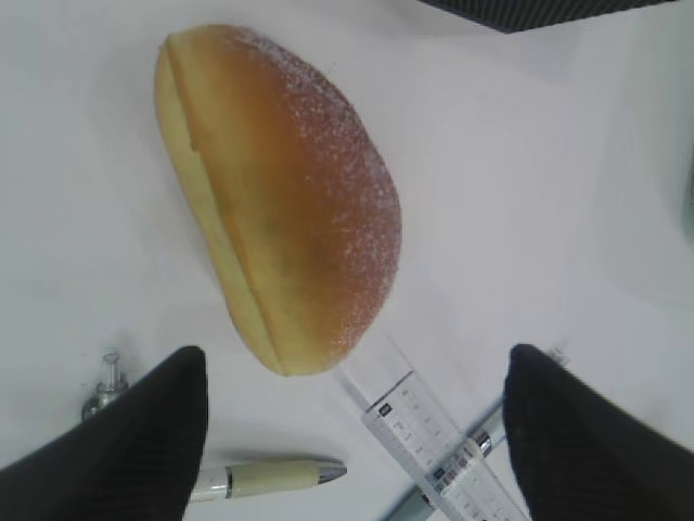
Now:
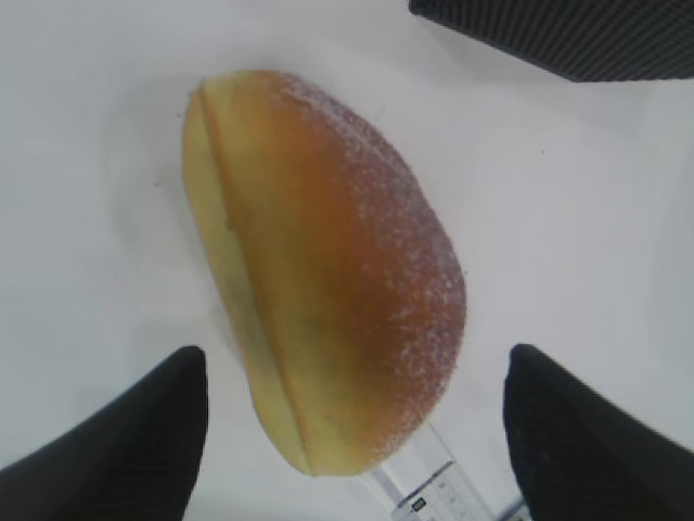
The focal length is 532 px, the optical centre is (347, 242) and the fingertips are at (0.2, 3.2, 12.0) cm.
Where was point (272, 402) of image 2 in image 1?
[241, 300]
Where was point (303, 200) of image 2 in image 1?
[251, 123]
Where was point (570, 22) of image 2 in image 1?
out of view
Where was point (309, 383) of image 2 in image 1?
[269, 280]
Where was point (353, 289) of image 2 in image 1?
[298, 196]
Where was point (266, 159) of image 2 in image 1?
[220, 91]
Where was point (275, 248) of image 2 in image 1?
[231, 163]
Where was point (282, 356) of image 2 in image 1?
[245, 258]
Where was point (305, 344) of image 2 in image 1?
[262, 245]
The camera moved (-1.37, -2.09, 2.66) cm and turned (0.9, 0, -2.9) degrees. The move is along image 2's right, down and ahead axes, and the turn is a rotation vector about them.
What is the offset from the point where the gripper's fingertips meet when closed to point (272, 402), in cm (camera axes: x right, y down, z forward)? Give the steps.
Same point in image 1: (241, 300)
Lens distortion: small
With the camera's turn undone = (241, 300) rotated by (-0.9, 0, 2.9) degrees = (238, 303)
Parallax in y = 303 − 402 = -99 px
Pixels from centre = 303 − 242 = 61 px
Depth = (focal length × move down − pixels from centre × move ahead) ÷ parallax = (532 × (-2.09) − 61 × 2.66) ÷ (-99) = (-1111.88 − 162.26) ÷ (-99) = -1274.14 ÷ (-99) = 12.9 cm
Right of the camera = (x − centre x) × depth ÷ focal length = (272 − 347) × 12.9 ÷ 532 = -1.8 cm
Down from the camera = (y − centre y) × depth ÷ focal length = (402 − 242) × 12.9 ÷ 532 = 3.9 cm
From the fingertips = (right, down, depth) − fingertips = (-1.8, 3.9, 12.9) − (0.2, 3.2, 12.0) = (-2.0, 0.7, 0.9) cm
Would closing now pinch that exact spot? maybe
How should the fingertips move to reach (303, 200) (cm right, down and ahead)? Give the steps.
Same point in image 1: (251, 123)
Lens distortion: small
With the camera's turn undone = (251, 123) rotated by (-0.9, 0, 2.9) degrees = (257, 127)
Parallax in y = 127 − 200 = -73 px
Pixels from centre = 127 − 242 = -115 px
Depth = (focal length × move down − pixels from centre × move ahead) ÷ parallax = (532 × (-2.09) − (-115) × 2.66) ÷ (-73) = (-1111.88 − (-305.9)) ÷ (-73) = -805.98 ÷ (-73) = 11.0 cm
Right of the camera = (x − centre x) × depth ÷ focal length = (303 − 347) × 11.0 ÷ 532 = -0.9 cm
Down from the camera = (y − centre y) × depth ÷ focal length = (200 − 242) × 11.0 ÷ 532 = -0.9 cm
From the fingertips = (right, down, depth) − fingertips = (-0.9, -0.9, 11.0) − (0.2, 3.2, 12.0) = (-1.1, -4.1, -1.0) cm
Would closing now pinch that exact spot? no
